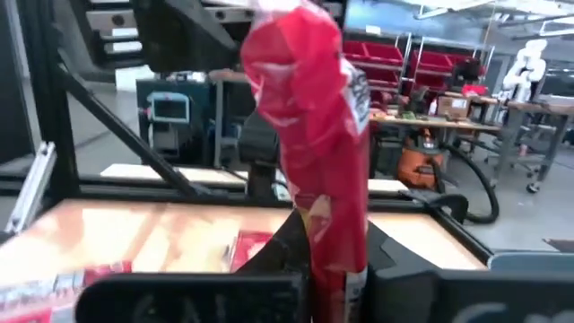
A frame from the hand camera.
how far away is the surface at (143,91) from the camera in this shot about 7.7 ft
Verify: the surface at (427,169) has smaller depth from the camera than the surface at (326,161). no
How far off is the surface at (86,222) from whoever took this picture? about 1.5 ft
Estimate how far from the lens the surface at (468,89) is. about 11.2 ft
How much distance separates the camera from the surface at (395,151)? about 9.2 ft
